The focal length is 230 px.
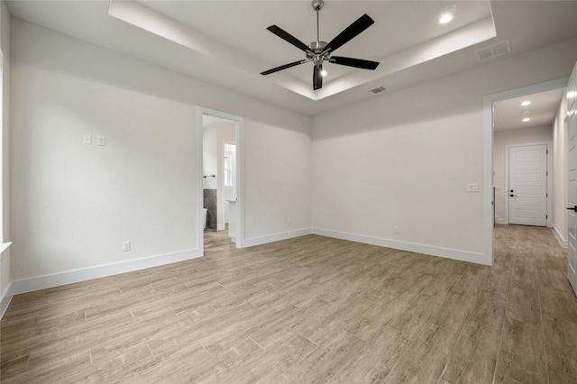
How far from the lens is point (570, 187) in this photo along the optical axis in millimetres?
2803

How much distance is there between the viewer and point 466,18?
284 centimetres

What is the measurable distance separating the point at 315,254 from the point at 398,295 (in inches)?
66.0

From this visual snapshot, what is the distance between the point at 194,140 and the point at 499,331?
425cm

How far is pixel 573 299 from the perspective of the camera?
7.73 ft

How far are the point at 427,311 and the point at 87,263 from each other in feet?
12.7

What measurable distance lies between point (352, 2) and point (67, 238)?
14.0ft

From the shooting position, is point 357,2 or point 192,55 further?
point 192,55

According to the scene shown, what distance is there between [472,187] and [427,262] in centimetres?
134

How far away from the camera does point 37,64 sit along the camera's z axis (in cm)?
264

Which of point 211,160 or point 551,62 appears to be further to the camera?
point 211,160

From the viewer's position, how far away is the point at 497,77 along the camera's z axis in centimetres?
336

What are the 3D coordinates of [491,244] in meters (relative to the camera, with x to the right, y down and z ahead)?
(2.93, 0.76, 3.37)

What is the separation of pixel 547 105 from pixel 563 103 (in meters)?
0.95

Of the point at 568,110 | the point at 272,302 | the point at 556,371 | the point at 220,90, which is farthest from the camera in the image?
the point at 220,90

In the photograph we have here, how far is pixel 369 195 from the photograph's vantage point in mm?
4828

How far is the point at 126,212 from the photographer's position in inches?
126

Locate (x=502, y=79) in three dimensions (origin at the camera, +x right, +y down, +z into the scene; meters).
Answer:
(3.04, -1.59, 3.32)

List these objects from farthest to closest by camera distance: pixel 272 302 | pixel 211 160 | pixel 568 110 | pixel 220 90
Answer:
pixel 211 160 → pixel 220 90 → pixel 568 110 → pixel 272 302

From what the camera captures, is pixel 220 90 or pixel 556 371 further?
pixel 220 90

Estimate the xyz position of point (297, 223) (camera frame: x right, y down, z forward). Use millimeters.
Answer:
(226, 744, 5594)

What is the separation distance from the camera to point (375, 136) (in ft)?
15.5

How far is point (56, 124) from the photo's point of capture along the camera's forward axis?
8.95 ft
